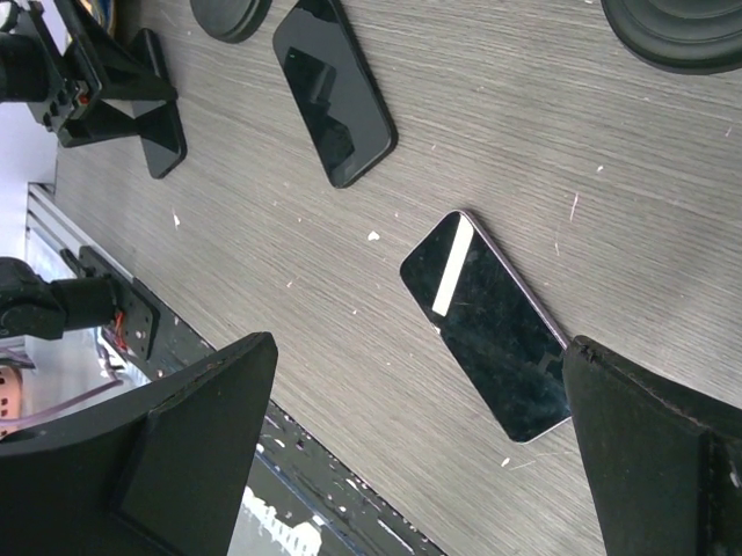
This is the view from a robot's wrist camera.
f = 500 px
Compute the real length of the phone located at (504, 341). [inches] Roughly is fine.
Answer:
around 6 in
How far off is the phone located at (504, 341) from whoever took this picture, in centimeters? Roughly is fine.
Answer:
Close to 32 cm.
